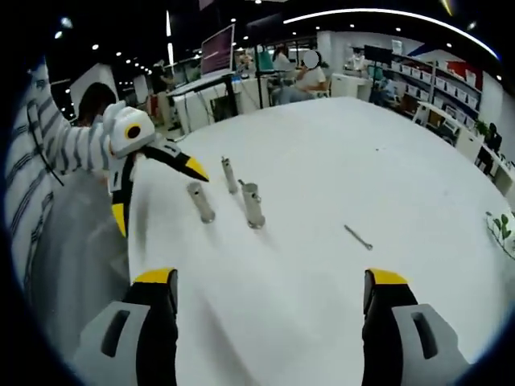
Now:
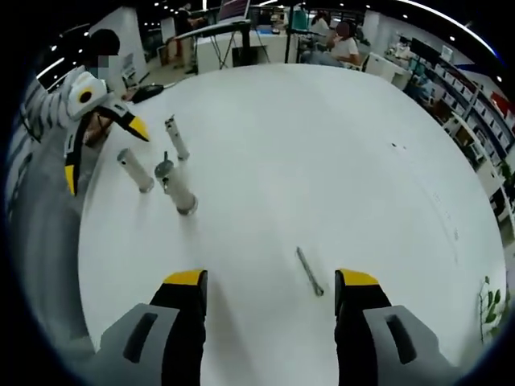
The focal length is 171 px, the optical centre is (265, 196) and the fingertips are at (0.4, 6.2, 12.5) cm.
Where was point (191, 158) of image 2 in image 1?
[240, 190]
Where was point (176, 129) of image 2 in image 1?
[230, 167]
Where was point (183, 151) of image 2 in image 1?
[234, 185]
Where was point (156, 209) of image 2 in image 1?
[226, 232]
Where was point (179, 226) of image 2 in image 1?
[256, 238]
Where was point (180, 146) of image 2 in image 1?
[233, 181]
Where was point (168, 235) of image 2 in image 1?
[248, 246]
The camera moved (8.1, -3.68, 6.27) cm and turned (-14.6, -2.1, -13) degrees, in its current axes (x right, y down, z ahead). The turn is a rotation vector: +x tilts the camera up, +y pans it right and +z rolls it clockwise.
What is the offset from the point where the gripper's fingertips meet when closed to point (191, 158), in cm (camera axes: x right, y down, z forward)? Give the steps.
Same point in image 1: (240, 190)
Lens distortion: too large to triangulate
Depth by eye ≈ 21.3 cm
Right of the camera ≈ -10.2 cm
Down from the camera ≈ -5.3 cm
From the fingertips = (right, down, depth) - fingertips = (-10.2, -5.3, 21.3) - (0.4, 6.2, 12.5) = (-10.6, -11.5, 8.8) cm
Would closing now pinch that exact spot? no
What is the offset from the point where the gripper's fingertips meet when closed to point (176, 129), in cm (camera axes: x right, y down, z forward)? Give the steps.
Same point in image 1: (230, 167)
Lens distortion: too large to triangulate
Depth by eye ≈ 17.3 cm
Right of the camera ≈ -10.6 cm
Down from the camera ≈ -8.0 cm
From the fingertips = (right, down, depth) - fingertips = (-10.6, -8.0, 17.3) - (0.4, 6.2, 12.5) = (-11.0, -14.2, 4.8) cm
Would closing now pinch that exact spot? no
